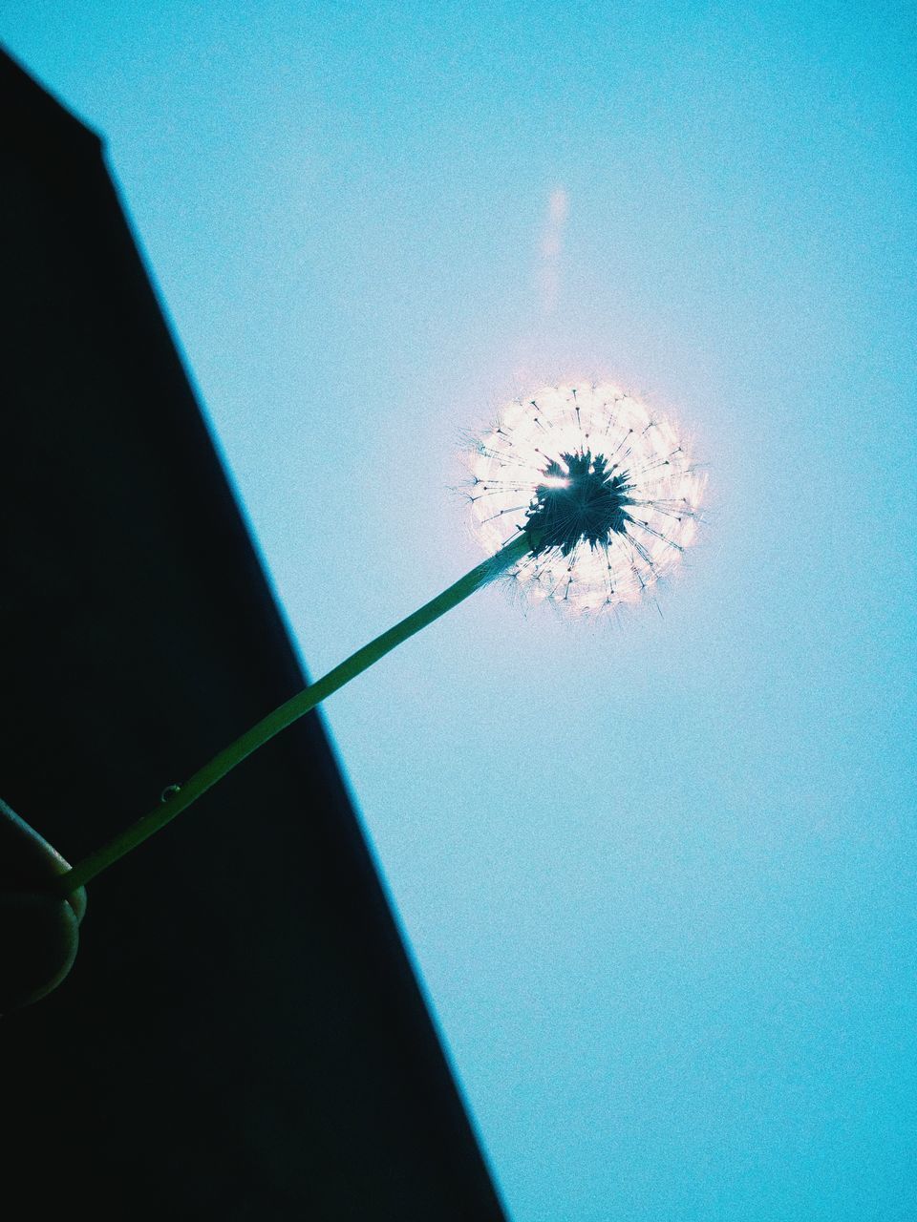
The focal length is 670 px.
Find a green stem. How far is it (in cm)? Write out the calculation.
Pixel: (287, 716)
Edge pixels: (56, 893), (526, 537)
Span in pixels = sqrt((526 - 56)**2 + (893 - 537)**2) = 590 px
Real span ~ 8.8 cm
Distance = focal length * real span / span in pixels = 670 * 8.8 / 590 = 10.0 cm
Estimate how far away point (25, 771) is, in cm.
11.9
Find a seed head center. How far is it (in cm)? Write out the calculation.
Pixel: (579, 502)
Edge pixels: (532, 537), (621, 470)
Span in pixels = sqrt((621 - 532)**2 + (537 - 470)**2) = 111 px
Real span ~ 2.4 cm
Distance = focal length * real span / span in pixels = 670 * 2.4 / 111 = 14.5 cm
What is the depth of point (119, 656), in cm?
13.6
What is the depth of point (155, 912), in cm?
13.3
